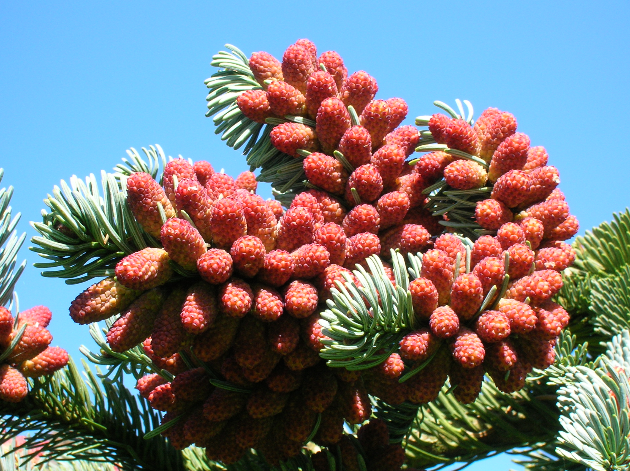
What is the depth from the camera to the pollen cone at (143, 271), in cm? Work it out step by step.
Opposite edges: (114, 269), (172, 269)
True span across the line of sight ≈ 1.8 cm
Apparent span = 172 - 114 = 58 px
Focal length ≈ 1420 px
Depth = focal length * true span / apparent span = 1420 * 1.8 / 58 = 44.1 cm
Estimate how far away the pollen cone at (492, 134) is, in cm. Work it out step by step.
Opposite edges: (514, 116), (479, 155)
True span across the line of sight ≈ 1.8 cm
Apparent span = sqrt((514 - 479)^2 + (155 - 116)^2) = 52 px
Depth = focal length * true span / apparent span = 1420 * 1.8 / 52 = 49.2 cm
